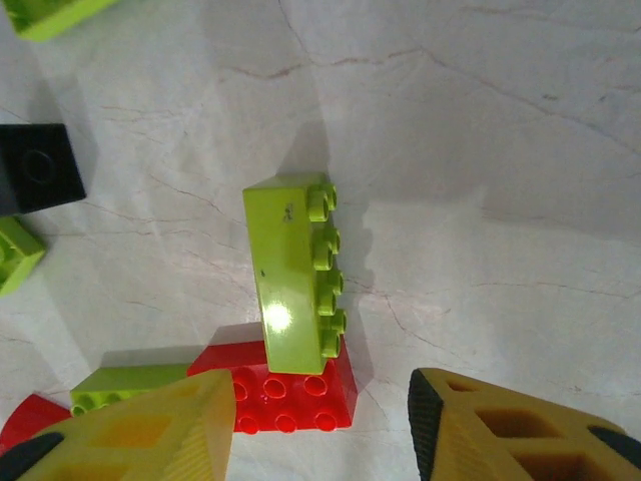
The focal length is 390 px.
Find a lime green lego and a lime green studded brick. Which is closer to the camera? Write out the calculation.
Lime green lego: pixel (294, 239), depth ≈ 11.9 cm
Lime green studded brick: pixel (107, 386), depth ≈ 17.7 cm
Depths: 11.9 < 17.7
Answer: lime green lego
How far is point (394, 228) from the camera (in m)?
0.143
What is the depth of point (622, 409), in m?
0.143
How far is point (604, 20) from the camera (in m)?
0.112
